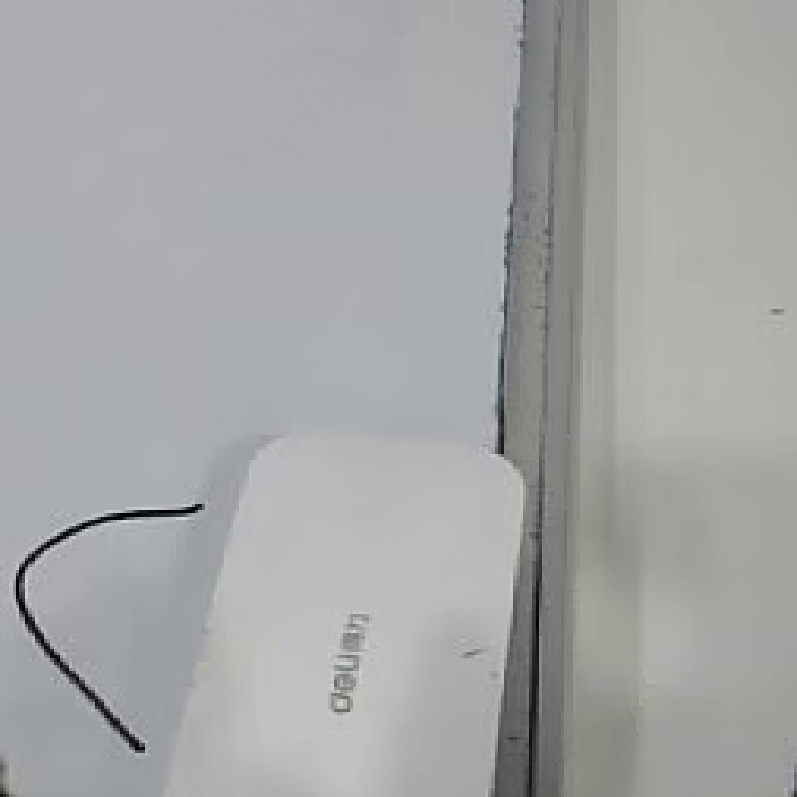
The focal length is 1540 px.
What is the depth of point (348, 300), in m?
0.409
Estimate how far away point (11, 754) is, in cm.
33.2
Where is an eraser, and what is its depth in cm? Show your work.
Pixel: (335, 735)
Endpoints: (182, 712), (497, 757)
Size in the image = √((497 - 182)² + (757 - 712)²) = 318 px
Real size ≈ 6.3 cm
Distance = focal length · real size / size in the image = 1540 · 6.3 / 318 = 30.5 cm
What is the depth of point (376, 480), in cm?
33.9
